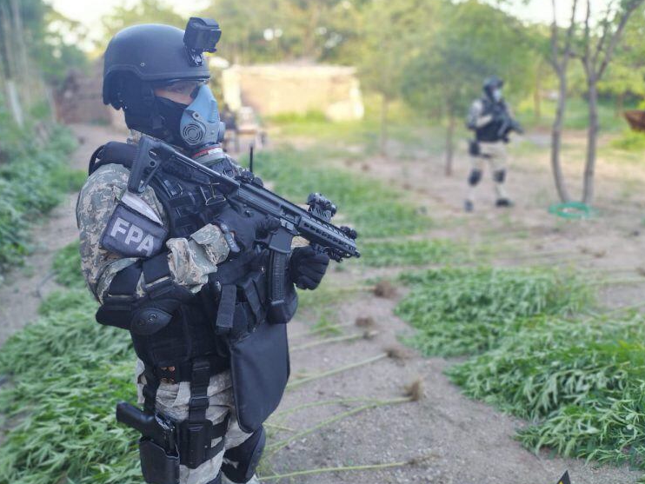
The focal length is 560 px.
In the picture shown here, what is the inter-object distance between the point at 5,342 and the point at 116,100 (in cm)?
342

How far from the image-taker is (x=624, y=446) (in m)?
3.00

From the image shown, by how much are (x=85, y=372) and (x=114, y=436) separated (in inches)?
33.7

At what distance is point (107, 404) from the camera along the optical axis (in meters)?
3.56

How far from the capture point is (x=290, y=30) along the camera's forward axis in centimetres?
3113

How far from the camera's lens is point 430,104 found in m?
12.2

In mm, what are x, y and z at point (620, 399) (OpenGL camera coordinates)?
(1729, -914, -3256)

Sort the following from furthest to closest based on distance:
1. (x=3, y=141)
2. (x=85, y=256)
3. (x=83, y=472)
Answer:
1. (x=3, y=141)
2. (x=83, y=472)
3. (x=85, y=256)

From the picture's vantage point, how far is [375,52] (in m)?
14.4

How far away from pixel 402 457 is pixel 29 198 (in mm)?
6824

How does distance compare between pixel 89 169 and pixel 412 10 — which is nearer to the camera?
pixel 89 169

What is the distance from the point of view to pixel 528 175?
1231 centimetres

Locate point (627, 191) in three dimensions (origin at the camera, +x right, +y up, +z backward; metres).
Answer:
(5.53, 0.92, -10.18)

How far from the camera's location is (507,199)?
9.45 m

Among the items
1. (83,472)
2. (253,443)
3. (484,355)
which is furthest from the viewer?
(484,355)

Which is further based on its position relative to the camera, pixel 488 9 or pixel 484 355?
pixel 488 9

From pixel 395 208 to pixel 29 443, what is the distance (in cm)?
637

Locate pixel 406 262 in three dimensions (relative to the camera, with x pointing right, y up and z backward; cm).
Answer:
(98, -24, -655)

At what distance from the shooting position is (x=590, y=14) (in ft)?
25.8

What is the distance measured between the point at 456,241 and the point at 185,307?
585 cm

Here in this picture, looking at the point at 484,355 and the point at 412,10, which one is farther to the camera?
the point at 412,10

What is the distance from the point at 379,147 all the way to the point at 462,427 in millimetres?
13977

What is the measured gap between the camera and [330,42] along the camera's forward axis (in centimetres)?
3402
